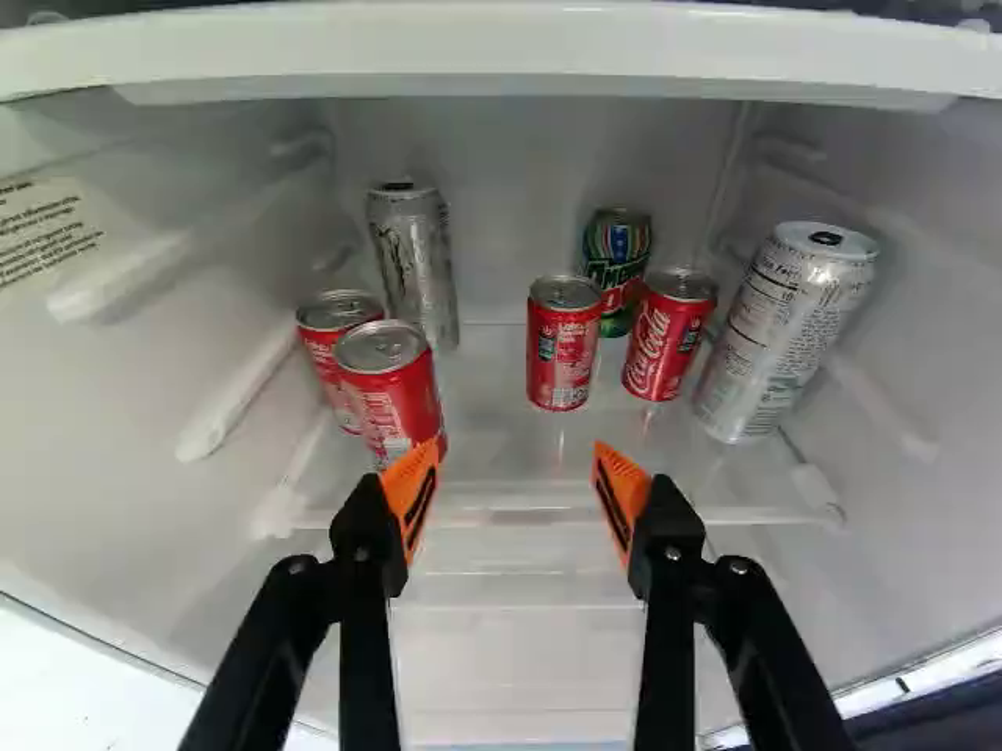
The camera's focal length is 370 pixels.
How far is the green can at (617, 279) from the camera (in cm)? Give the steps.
Physical size ≈ 12.1 cm
Opposite edges: (617, 208), (617, 335)
Size in the image = 335 − 208 = 127 px
Depth = focal length × physical size / size in the image = 370 × 12.1 / 127 = 35.3 cm
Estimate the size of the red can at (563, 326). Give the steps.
Physical size ≈ 10.9 cm
Opposite edges: (560, 411), (566, 276)
Size in the image = √((566 − 560)² + (411 − 276)²) = 135 px
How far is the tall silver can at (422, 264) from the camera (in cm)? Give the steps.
Physical size ≈ 5.8 cm
Opposite edges: (381, 269), (450, 262)
Size in the image = √((450 − 381)² + (269 − 262)²) = 69 px
Depth = focal length × physical size / size in the image = 370 × 5.8 / 69 = 31.1 cm
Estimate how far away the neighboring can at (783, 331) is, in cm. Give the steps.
Physical size ≈ 6.3 cm
Opposite edges: (735, 300), (821, 356)
Size in the image = √((821 − 735)² + (356 − 300)²) = 103 px
Depth = focal length × physical size / size in the image = 370 × 6.3 / 103 = 22.6 cm
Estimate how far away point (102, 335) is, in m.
0.151
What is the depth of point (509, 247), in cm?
39.4
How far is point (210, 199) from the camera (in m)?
0.204
